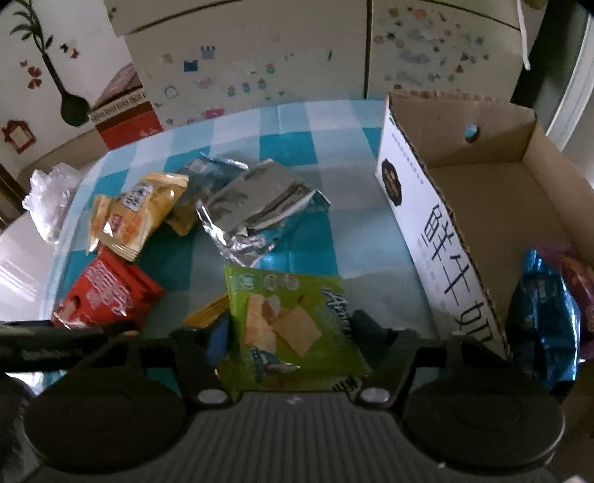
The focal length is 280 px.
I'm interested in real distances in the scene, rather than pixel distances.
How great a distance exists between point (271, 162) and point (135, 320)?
6.33 inches

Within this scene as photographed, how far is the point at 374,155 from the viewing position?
248 millimetres

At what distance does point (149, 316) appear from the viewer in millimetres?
187

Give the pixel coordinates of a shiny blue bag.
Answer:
[542,316]

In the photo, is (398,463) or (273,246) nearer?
(398,463)

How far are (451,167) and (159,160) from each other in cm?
30.9

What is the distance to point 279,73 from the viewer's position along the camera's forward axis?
0.874 ft

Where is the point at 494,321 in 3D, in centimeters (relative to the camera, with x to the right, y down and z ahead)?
(8.8, 3.1, 9.6)

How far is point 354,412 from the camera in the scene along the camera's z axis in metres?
0.051

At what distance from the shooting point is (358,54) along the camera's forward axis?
25.0 cm

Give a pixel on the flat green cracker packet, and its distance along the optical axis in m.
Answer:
(290,327), 0.124 m

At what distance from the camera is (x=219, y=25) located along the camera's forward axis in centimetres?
20.6

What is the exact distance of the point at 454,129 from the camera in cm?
19.1

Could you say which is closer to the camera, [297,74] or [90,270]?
[90,270]

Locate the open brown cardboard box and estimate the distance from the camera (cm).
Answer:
(526, 207), 19.4 cm

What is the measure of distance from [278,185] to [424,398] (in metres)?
0.173

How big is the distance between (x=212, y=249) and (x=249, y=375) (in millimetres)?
123

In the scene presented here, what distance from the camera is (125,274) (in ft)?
0.587

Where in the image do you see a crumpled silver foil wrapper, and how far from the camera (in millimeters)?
[256, 215], 187 millimeters

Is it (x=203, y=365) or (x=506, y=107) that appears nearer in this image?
(x=203, y=365)

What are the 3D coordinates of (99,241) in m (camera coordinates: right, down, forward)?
(-0.185, -0.009, 0.217)
